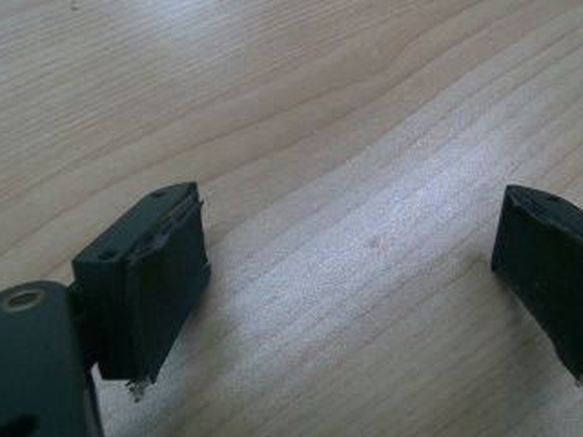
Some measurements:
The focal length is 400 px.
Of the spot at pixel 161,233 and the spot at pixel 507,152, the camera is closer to the spot at pixel 161,233.
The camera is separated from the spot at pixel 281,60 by 0.137 m.
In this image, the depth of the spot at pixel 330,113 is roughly 0.127 m.
